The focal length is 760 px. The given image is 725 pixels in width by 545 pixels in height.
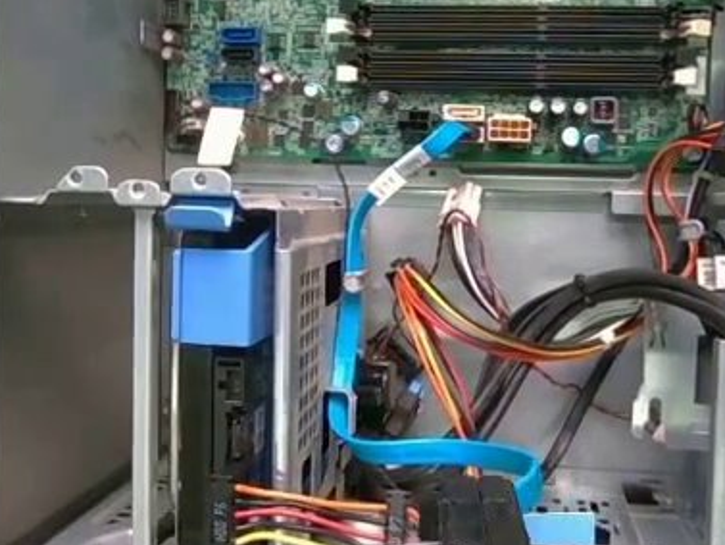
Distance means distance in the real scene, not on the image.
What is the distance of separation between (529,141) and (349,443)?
150 mm

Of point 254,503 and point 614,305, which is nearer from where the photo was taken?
point 254,503

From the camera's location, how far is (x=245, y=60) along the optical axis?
337 mm

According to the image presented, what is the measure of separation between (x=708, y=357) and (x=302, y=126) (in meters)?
0.194

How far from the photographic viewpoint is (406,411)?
0.338 metres

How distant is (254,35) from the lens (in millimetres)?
337

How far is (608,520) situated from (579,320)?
0.088 meters

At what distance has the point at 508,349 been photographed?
278 millimetres

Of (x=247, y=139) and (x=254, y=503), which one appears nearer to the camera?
(x=254, y=503)

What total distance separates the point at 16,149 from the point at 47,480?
11.3cm

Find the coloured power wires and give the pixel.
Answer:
(450, 332)

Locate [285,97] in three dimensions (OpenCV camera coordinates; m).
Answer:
(-0.034, -0.079, 0.342)

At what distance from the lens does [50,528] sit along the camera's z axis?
0.274 meters

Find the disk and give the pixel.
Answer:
[220,434]

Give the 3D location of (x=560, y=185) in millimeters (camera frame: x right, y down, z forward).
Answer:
(88, -39, 332)

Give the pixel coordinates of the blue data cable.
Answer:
(349,332)

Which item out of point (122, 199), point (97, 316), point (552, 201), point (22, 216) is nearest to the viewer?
point (122, 199)

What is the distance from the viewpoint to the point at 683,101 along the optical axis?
1.016 feet

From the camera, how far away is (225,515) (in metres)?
0.209

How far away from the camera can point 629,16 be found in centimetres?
30.5
